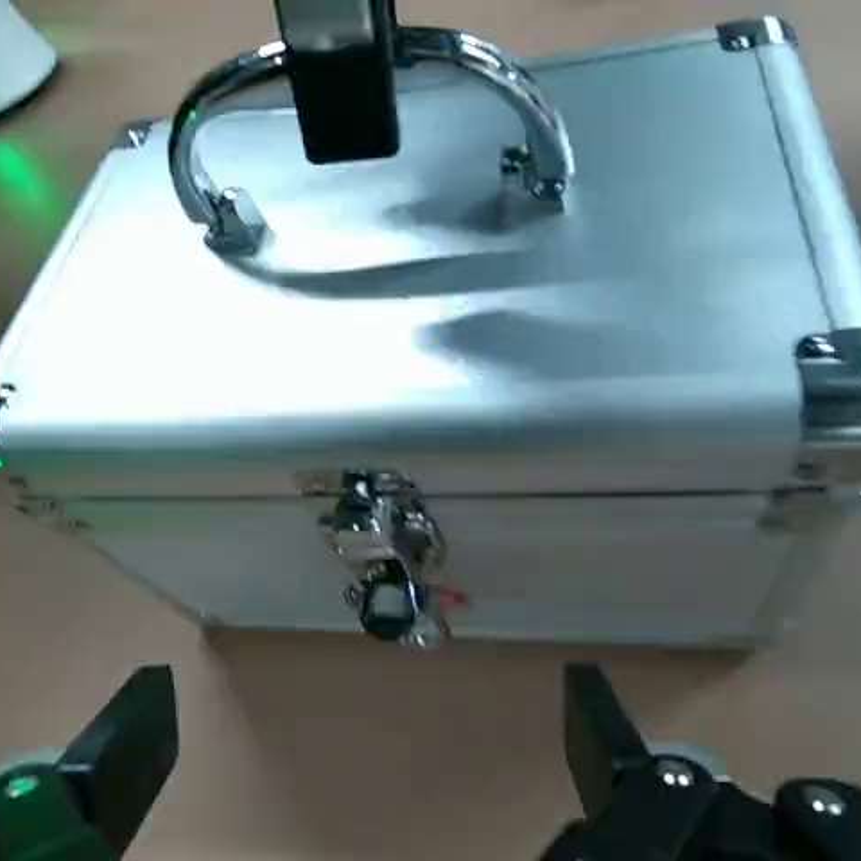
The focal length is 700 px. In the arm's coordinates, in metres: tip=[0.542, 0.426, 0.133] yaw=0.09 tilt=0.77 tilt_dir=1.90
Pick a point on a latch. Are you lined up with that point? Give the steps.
Latch: pixel (381, 537)
Spot straight below the gripper: (472, 778)
Offset right in the picture: about -0.002 m
Offset up in the picture: about 0.039 m
Picture right, in the arm's axes = (cos(yaw), sin(yaw)) = (cos(0.09), sin(0.09)) = (0.996, 0.090)
Picture up, in the arm's axes = (-sin(yaw), cos(yaw)) = (-0.090, 0.996)
Move = offset right * picture right + offset up * picture up = -0.002 * (0.996, 0.090) + 0.039 * (-0.090, 0.996) = (-0.006, 0.039) m
New position = tip + move = (0.542, 0.426) + (-0.006, 0.039) = (0.536, 0.465) m
Length of the move = sqrt((-0.006)^2 + 0.039^2) = 0.039 m
Lined up (within 0.02 m)? 0.039 >= 0.02, so no
